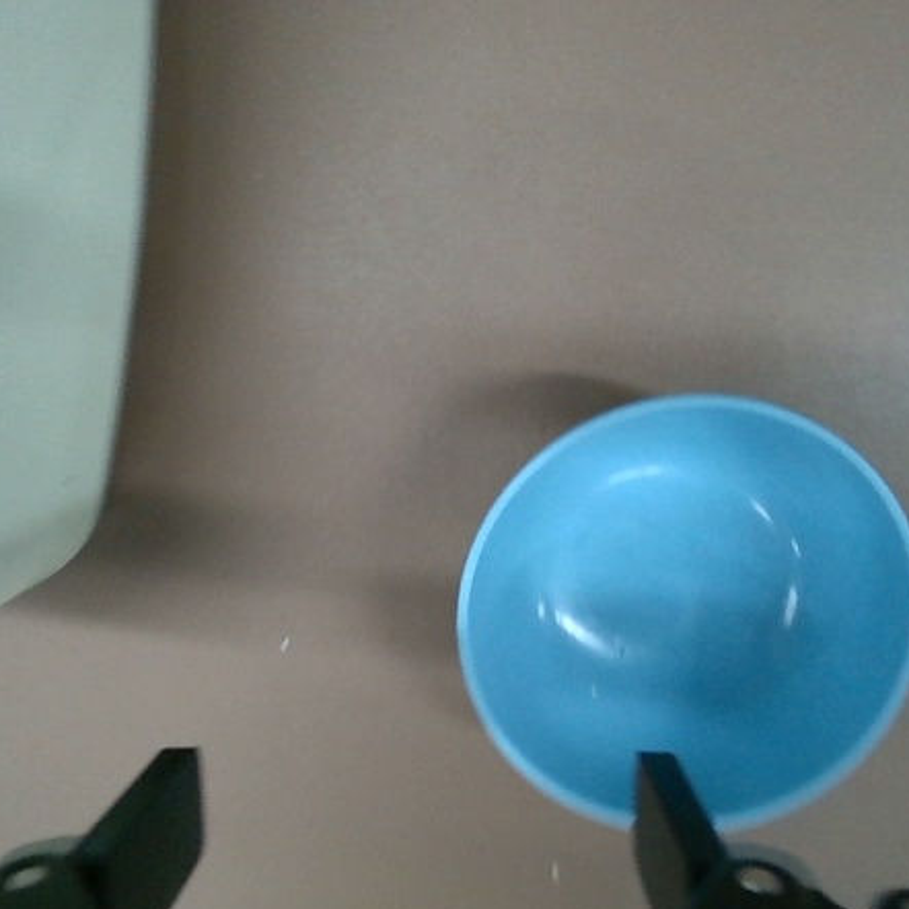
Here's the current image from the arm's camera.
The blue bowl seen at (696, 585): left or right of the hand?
right

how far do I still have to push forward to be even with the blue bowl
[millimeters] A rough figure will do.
113 mm

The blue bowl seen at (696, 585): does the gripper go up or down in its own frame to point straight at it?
up

